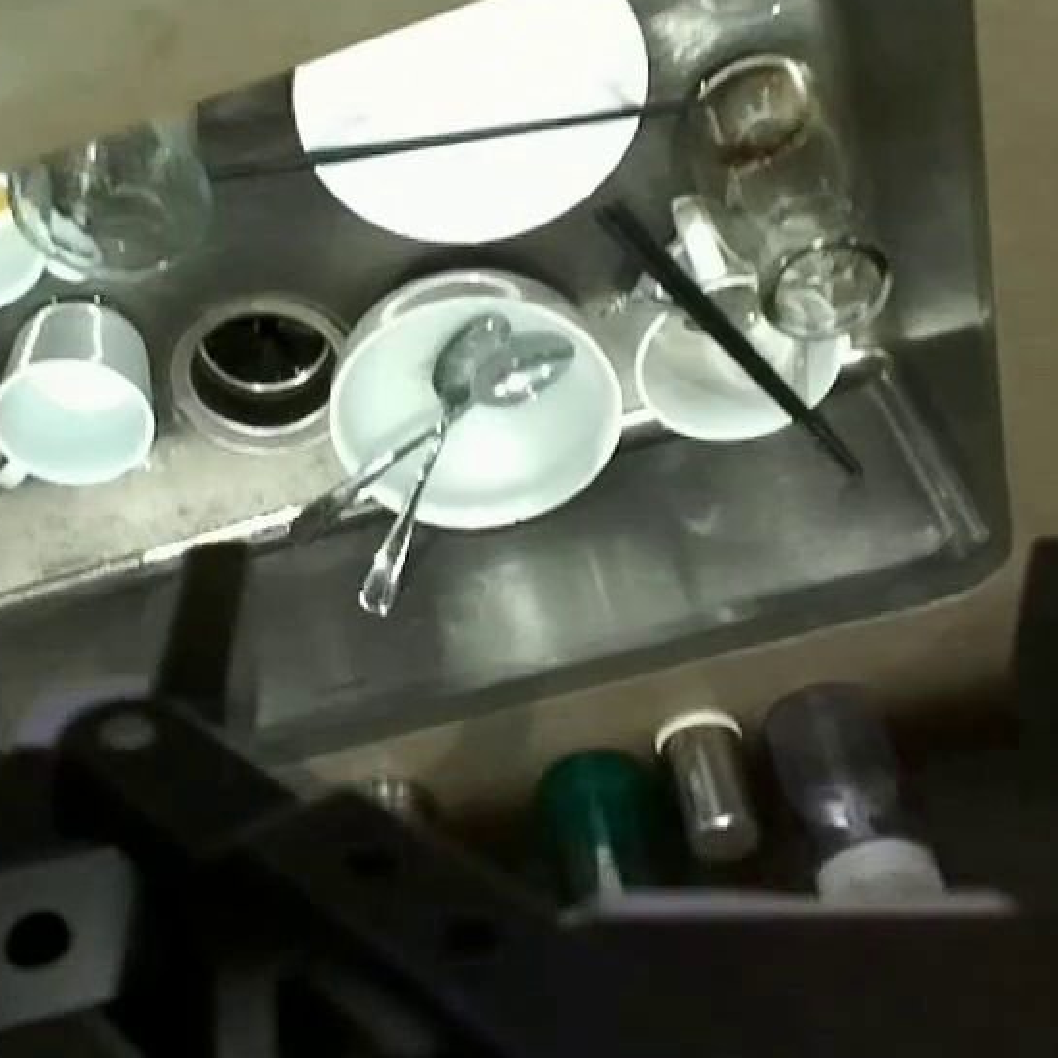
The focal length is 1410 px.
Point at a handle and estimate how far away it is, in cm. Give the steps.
Pixel: (384, 575)
Opposite edges: (370, 614), (451, 411)
Size in pixels = √((451 − 370)² + (614 − 411)²) = 219 px
Real size ≈ 13.2 cm
Distance from the camera = focal length × real size ÷ size in pixels = 1410 × 13.2 ÷ 219 = 85.0 cm
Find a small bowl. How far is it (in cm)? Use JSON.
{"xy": [530, 453], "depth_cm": 82.9}
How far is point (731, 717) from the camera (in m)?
0.783
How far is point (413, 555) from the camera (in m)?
0.887
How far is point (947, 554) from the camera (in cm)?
74.5
